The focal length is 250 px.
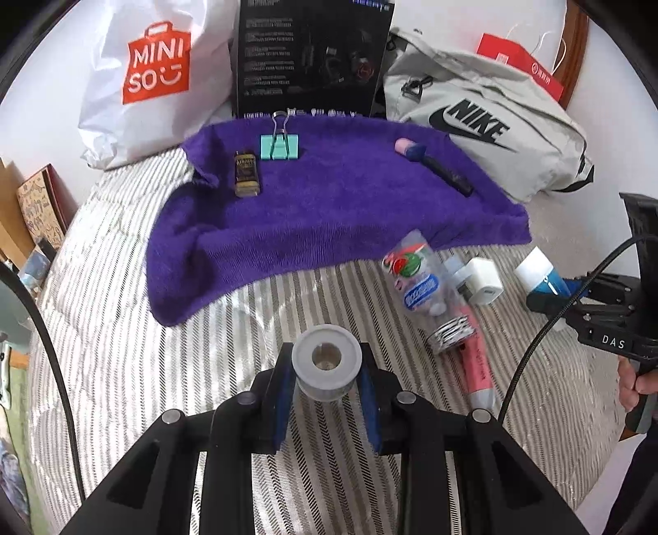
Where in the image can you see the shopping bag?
(152,78)

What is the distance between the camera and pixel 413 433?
0.059m

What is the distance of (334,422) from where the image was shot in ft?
0.418

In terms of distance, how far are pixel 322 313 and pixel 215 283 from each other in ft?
0.245

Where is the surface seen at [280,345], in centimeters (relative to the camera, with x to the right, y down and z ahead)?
(-2.7, 3.6, 15.0)

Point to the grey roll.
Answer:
(327, 368)

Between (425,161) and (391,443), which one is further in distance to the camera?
(425,161)

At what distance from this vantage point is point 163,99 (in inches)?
7.50

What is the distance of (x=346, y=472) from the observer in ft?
0.362

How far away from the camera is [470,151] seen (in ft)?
0.991

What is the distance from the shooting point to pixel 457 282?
172mm

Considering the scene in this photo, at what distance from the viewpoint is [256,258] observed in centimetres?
15.9

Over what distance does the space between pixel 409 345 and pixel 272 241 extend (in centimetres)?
11.2

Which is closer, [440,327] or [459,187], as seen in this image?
[440,327]

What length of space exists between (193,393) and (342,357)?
96mm

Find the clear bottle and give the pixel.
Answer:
(424,288)

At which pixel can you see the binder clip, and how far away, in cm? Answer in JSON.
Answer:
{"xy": [280, 142], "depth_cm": 24.4}

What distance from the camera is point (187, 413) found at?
118 mm

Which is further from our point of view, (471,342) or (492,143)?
(492,143)

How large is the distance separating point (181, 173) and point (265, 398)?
279 mm

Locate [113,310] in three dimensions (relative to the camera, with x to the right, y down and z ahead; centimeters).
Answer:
(-16.4, 2.0, 14.4)
